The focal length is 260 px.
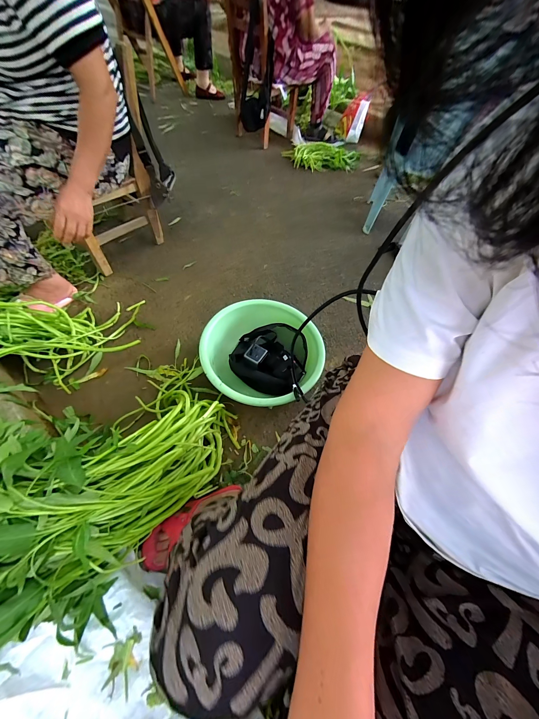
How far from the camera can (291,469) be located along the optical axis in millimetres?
274

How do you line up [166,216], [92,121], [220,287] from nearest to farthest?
[92,121], [220,287], [166,216]

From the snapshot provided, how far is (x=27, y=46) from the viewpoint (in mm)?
562

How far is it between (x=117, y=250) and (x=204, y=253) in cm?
34.2

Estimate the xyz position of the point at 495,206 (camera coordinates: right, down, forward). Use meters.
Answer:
(0.146, -0.099, 0.169)

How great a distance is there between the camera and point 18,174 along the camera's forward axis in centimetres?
62.4

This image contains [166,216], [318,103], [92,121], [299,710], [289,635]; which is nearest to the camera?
[299,710]

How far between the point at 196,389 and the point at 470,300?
2.314ft

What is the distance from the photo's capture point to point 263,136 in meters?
1.699

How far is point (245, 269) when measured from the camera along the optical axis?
1.099 metres

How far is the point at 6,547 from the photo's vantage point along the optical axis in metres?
0.372

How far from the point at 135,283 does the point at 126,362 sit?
0.357 m

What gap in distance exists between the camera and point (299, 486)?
0.257 meters

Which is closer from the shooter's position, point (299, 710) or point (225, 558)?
point (299, 710)

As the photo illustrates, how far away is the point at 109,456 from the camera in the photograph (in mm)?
488

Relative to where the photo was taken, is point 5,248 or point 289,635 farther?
point 5,248

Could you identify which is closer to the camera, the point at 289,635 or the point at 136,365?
the point at 289,635

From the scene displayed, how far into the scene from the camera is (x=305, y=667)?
17.8 cm

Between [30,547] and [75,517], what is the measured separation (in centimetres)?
5.8

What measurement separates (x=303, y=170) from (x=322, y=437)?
1.839 m

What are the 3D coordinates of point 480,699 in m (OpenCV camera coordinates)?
(0.164, 0.264, 0.204)

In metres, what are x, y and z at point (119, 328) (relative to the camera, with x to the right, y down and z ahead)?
(-0.485, -0.099, 0.848)

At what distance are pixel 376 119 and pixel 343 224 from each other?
1.140m
